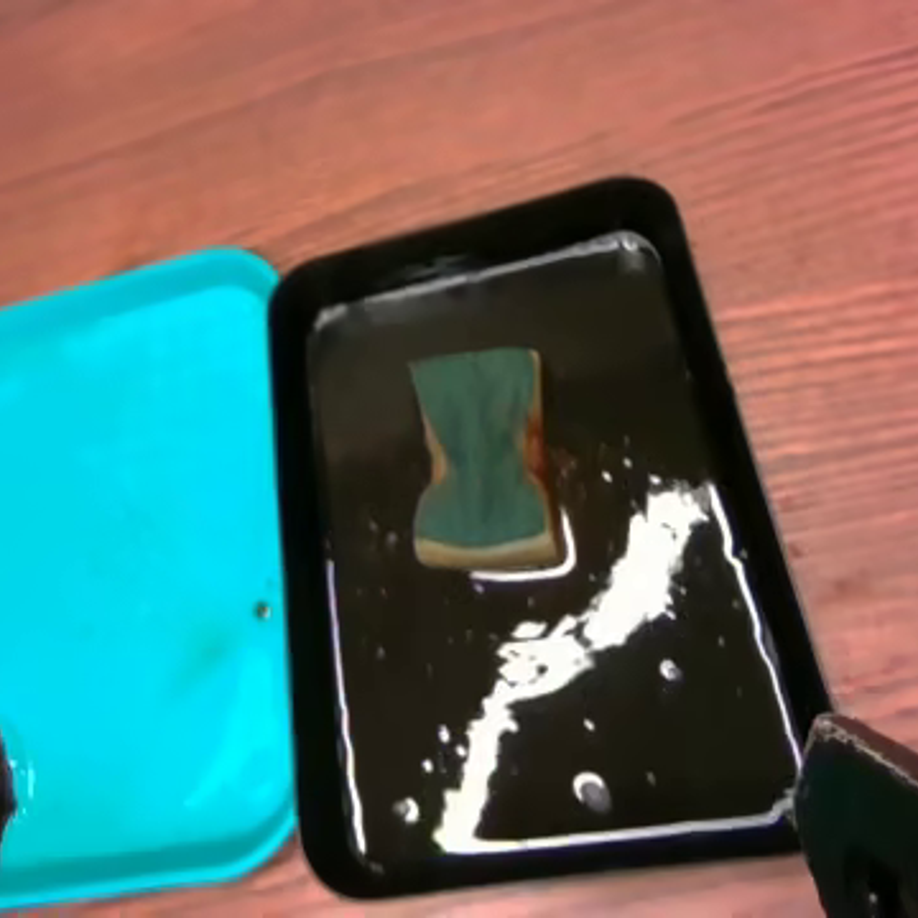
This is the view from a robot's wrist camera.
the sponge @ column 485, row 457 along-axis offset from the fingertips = 24.2 cm
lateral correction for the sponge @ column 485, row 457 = Right
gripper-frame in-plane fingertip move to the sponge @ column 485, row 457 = 3.5 cm right and 7.3 cm down
